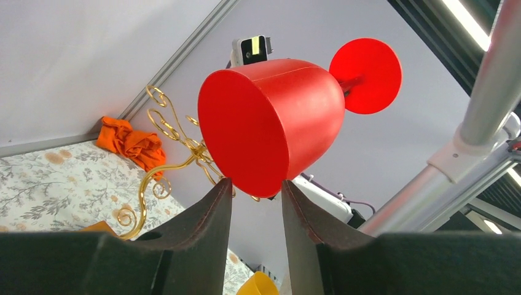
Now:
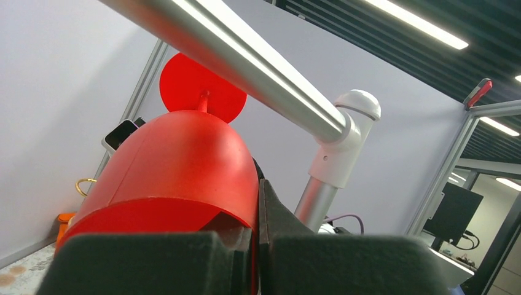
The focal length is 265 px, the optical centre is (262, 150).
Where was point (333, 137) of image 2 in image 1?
[478, 142]
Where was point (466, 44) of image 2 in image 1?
out of view
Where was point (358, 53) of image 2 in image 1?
[429, 59]
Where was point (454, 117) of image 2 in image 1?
[495, 154]
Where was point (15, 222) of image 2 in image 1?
[72, 110]
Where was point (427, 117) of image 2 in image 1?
hidden
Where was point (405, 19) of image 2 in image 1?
[474, 37]
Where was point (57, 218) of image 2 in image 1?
[101, 119]
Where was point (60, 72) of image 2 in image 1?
out of view
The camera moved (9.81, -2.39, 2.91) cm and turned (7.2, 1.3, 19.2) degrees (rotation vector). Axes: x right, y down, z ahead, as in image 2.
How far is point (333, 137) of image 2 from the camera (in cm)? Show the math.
Match in image 1: (478, 142)
Lens distortion: small
Corrected for the turn = (478, 142) rotated by (-7.2, -1.3, -19.2) degrees = (457, 107)
Parallax in x = 457 - 333 = 124 px
Pixels from centre = 457 - 262 = 195 px
Depth = (focal length · move right - pixels from centre · move ahead) / parallax = (265 · 9.81 - 195 · 2.91) / 124 = (2599.65 - 567.45) / 124 = 2032.2 / 124 = 16.4 cm
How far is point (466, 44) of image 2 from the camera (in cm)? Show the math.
Match in image 1: out of view, so can't triangulate
Depth ≈ 242.9 cm
